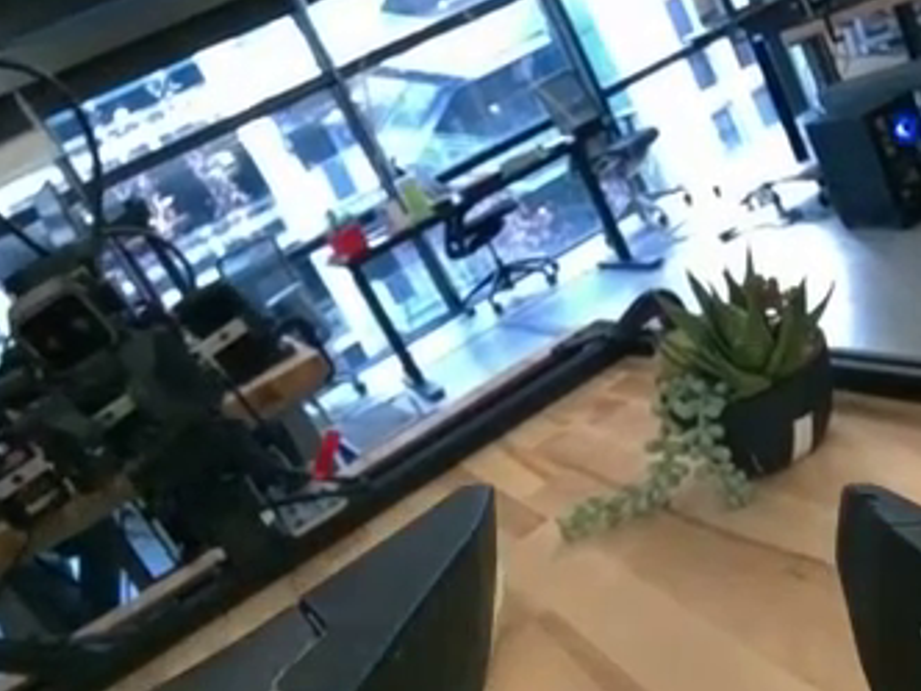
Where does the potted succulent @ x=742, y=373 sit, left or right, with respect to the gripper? Right.
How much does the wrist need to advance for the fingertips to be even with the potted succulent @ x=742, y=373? 0.352 m.
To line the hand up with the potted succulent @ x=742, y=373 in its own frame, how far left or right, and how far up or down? Right by 0.064 m / down by 0.109 m.
